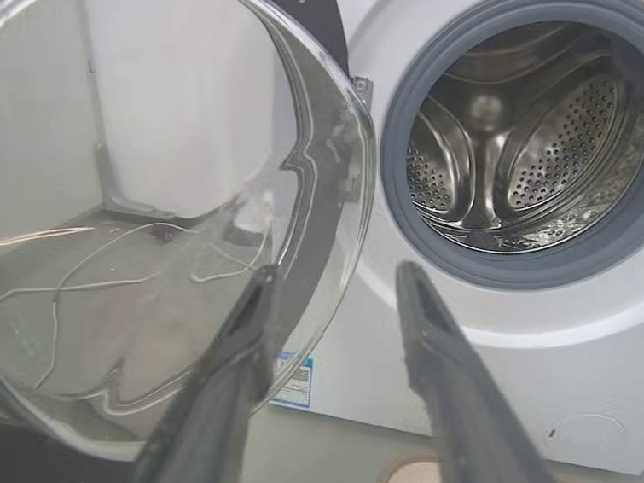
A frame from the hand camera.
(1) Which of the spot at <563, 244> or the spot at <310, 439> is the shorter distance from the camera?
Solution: The nearer to the camera, of the spot at <563, 244> and the spot at <310, 439>, is the spot at <563, 244>.
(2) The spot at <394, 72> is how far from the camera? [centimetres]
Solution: Looking through the camera, the spot at <394, 72> is about 45.5 centimeters away.
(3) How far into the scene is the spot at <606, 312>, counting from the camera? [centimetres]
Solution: The spot at <606, 312> is at a depth of 51.2 centimeters.
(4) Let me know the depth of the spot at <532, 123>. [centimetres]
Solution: The camera's distance to the spot at <532, 123> comes out to 78.7 centimeters.
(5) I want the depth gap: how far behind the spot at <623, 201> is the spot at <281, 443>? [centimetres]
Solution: Seen from the camera, the spot at <281, 443> lies further off than the spot at <623, 201> by about 18.8 centimeters.
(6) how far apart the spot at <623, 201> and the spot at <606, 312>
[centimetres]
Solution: The vector from the spot at <623, 201> to the spot at <606, 312> has a length of 14.2 centimeters.
